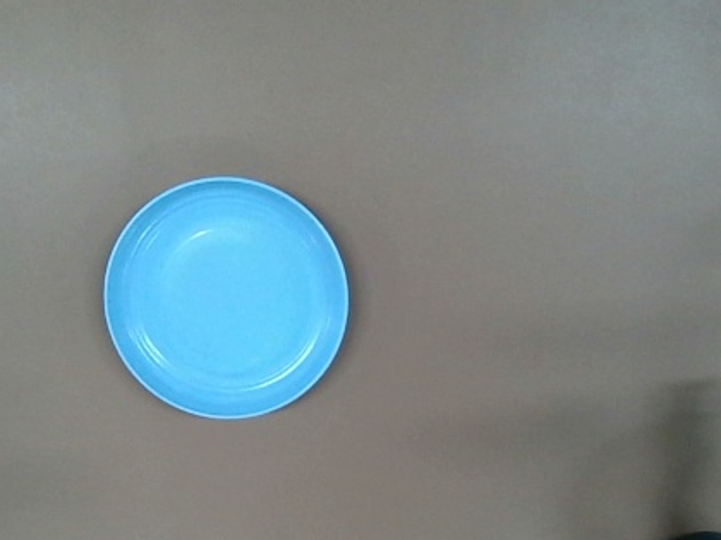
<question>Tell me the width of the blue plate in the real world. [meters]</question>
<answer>roughly 0.197 m</answer>
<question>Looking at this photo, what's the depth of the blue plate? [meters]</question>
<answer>roughly 0.550 m</answer>
